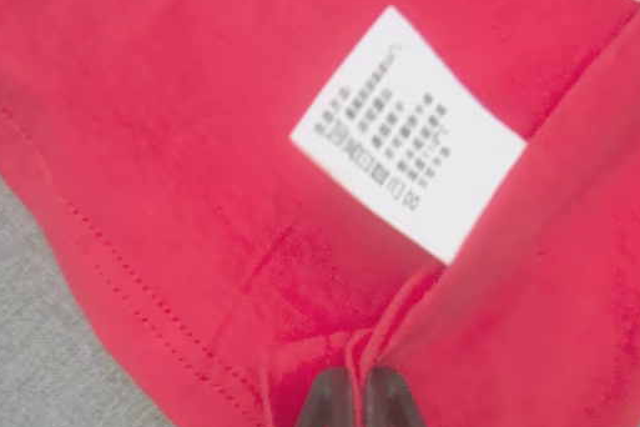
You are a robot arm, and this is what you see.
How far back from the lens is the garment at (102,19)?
14.0 cm
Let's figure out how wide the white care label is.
4.4 cm
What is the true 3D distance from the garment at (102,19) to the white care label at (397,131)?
7.3 cm
